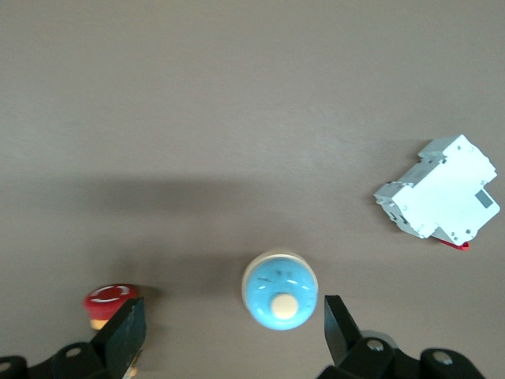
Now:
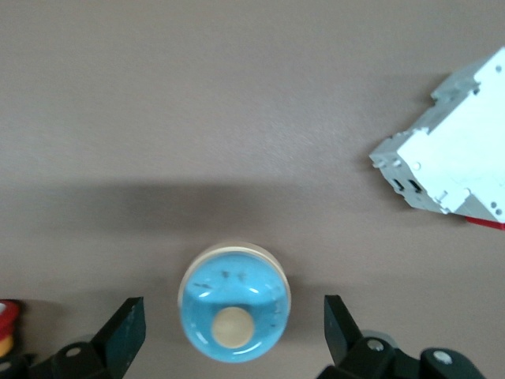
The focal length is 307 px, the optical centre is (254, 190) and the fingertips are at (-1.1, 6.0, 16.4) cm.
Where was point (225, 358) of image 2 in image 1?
[277, 326]
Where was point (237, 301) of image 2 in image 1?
[287, 290]
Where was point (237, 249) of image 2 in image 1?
[284, 256]
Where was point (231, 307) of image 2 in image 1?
[283, 293]
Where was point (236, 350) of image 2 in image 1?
[287, 320]
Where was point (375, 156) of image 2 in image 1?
[378, 196]
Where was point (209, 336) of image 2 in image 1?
[268, 311]
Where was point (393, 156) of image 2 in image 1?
[389, 200]
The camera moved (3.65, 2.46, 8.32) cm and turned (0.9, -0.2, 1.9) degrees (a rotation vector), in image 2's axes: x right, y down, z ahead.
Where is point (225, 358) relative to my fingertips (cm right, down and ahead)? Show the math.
Match in image 1: (277, 326)
Lens distortion: small
Without the rotation = (277, 326) rotated by (-0.9, 0.2, -1.9) degrees = (283, 331)
Parallax in x = 283 − 225 = 58 px
Pixels from centre = 283 − 254 = 29 px
Depth = (focal length × move right − pixels from centre × move ahead) ÷ parallax = (307 × 3.65 − 29 × 8.32) ÷ 58 = (1120.55 − 241.28) ÷ 58 = 879.27 ÷ 58 = 15.2 cm
Right of the camera = (x − centre x) × depth ÷ focal length = (225 − 254) × 15.2 ÷ 307 = -1.4 cm
Down from the camera = (y − centre y) × depth ÷ focal length = (358 − 190) × 15.2 ÷ 307 = 8.3 cm
From the fingertips = (right, down, depth) − fingertips = (-1.4, 8.3, 15.2) − (-1.1, 6.0, 16.4) = (-0.3, 2.3, -1.2) cm
Is that point where the fingertips would close? no
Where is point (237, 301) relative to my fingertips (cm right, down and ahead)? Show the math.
Match in image 1: (287, 290)
Lens distortion: small
Without the rotation = (287, 290) rotated by (-0.9, 0.2, -1.9) degrees = (292, 294)
Parallax in x = 292 − 237 = 55 px
Pixels from centre = 292 − 254 = 38 px
Depth = (focal length × move right − pixels from centre × move ahead) ÷ parallax = (307 × 3.65 − 38 × 8.32) ÷ 55 = (1120.55 − 316.16) ÷ 55 = 804.39 ÷ 55 = 14.6 cm
Right of the camera = (x − centre x) × depth ÷ focal length = (237 − 254) × 14.6 ÷ 307 = -0.8 cm
Down from the camera = (y − centre y) × depth ÷ focal length = (301 − 190) × 14.6 ÷ 307 = 5.3 cm
From the fingertips = (right, down, depth) − fingertips = (-0.8, 5.3, 14.6) − (-1.1, 6.0, 16.4) = (0.3, -0.7, -1.8) cm
Is that point where the fingertips would close? yes
